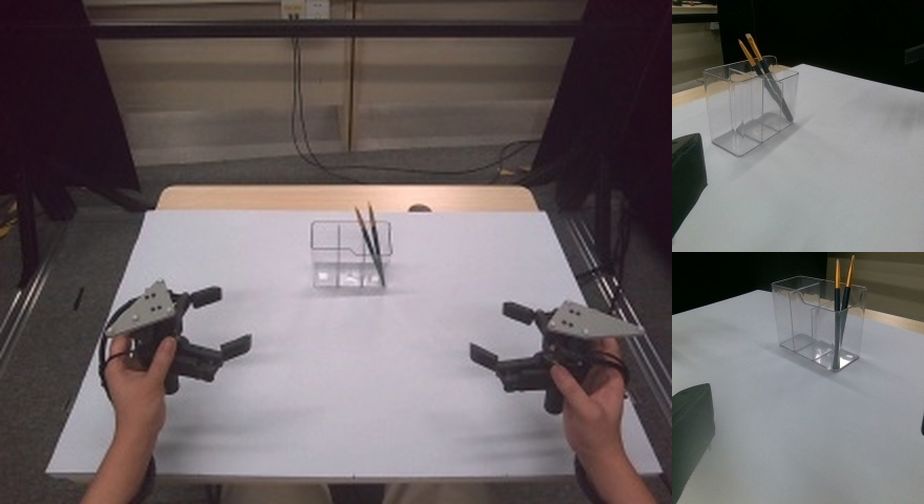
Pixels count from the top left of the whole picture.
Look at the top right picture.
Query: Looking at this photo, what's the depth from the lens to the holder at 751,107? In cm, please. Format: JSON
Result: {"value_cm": 27.3}
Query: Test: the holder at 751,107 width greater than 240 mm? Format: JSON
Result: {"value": false}
